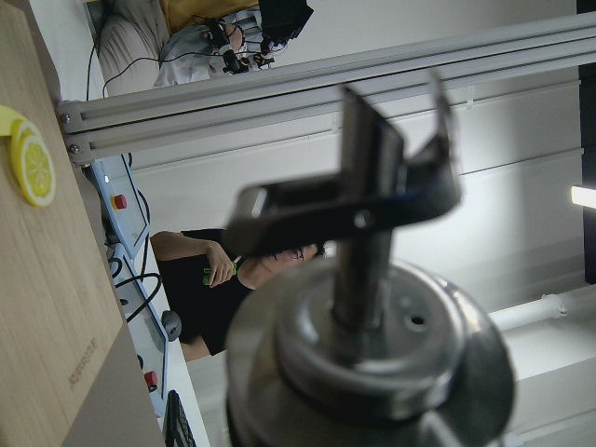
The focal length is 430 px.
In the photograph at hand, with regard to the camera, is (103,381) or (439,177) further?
(103,381)

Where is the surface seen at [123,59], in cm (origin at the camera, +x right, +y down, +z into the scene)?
(-52.6, -48.8, 128.8)

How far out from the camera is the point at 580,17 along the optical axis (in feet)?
1.754

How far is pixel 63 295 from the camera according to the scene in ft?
1.175

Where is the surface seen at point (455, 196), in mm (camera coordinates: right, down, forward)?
(54, -9, 148)

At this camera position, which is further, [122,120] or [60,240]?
[122,120]

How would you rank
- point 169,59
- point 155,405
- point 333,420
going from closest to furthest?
1. point 333,420
2. point 155,405
3. point 169,59

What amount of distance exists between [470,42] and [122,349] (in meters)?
0.557

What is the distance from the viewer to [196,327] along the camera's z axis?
1.570 m

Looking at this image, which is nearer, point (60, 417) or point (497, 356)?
point (497, 356)

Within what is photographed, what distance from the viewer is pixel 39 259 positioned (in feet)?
1.093

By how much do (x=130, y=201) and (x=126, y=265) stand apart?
19.1cm

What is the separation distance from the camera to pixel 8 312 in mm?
278

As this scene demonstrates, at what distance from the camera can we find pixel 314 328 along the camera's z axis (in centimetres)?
16.0

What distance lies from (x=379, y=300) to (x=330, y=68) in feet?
1.344

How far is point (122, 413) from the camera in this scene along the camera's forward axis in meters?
0.465

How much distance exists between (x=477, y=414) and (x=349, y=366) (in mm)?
46

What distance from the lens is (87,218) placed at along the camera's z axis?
1.472 ft

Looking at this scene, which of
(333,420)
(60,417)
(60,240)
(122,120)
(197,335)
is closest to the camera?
(333,420)

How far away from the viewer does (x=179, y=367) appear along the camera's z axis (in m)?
1.208

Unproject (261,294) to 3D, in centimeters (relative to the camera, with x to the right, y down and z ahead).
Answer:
(-1.7, 3.2, 18.9)

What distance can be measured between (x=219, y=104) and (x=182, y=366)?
95.7 centimetres

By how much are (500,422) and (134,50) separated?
145.0 centimetres
